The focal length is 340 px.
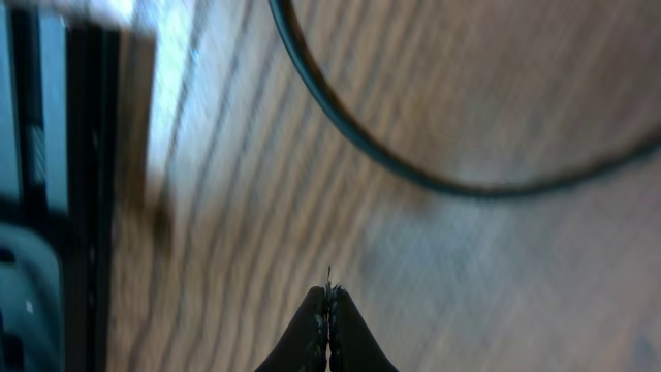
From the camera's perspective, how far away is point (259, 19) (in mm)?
92

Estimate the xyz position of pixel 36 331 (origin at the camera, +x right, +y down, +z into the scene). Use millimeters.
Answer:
(-89, 43, 100)

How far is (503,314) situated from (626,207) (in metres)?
0.052

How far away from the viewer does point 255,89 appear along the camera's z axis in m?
0.098

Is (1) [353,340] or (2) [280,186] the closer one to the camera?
(1) [353,340]

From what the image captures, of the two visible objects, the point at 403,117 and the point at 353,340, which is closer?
the point at 353,340

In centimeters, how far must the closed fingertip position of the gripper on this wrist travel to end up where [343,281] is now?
2.4

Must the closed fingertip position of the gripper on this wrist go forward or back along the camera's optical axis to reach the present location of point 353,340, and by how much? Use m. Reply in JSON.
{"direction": "back", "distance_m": 0.031}

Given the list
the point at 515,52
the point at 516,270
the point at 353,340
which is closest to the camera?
the point at 353,340

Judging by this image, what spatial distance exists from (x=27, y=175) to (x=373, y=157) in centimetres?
9.8

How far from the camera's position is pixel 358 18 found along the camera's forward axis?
0.090m

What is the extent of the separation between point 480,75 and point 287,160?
6.1cm

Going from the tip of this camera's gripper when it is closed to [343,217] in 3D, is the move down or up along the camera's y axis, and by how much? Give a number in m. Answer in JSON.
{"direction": "up", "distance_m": 0.024}

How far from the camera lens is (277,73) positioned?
3.79 inches

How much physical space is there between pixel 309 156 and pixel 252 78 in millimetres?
28

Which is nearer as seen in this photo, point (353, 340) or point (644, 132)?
point (353, 340)

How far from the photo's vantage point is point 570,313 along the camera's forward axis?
0.117 meters

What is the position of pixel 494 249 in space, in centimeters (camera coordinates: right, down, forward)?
(5.4, 2.1, 11.0)

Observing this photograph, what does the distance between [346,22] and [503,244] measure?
8.5 centimetres

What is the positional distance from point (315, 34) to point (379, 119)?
30 millimetres

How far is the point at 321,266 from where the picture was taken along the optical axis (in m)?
0.117

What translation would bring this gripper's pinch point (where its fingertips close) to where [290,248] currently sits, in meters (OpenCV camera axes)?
(-0.013, -0.012, 0.020)

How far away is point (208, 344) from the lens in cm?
13.3

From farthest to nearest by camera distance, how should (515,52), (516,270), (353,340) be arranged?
(516,270) > (515,52) > (353,340)

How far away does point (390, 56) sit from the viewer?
0.304ft

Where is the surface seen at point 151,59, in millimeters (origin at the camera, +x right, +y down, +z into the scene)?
(-53, -37, 97)

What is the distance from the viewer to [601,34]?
0.286 ft
